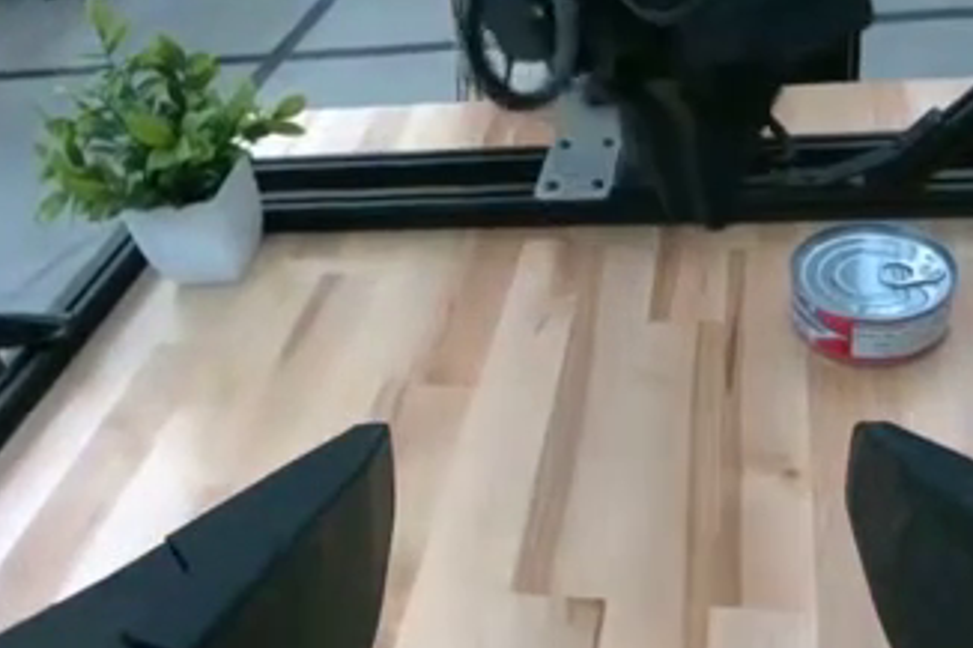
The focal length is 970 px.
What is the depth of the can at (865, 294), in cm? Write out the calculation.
Real span ≈ 7.9 cm
Endpoints: (795, 294), (953, 294)
Apparent span = 953 - 795 = 158 px
Distance from the camera = focal length · real span / apparent span = 970 · 7.9 / 158 = 48.5 cm
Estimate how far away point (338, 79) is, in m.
3.032
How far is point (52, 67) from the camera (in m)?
3.534
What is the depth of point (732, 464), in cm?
46.5
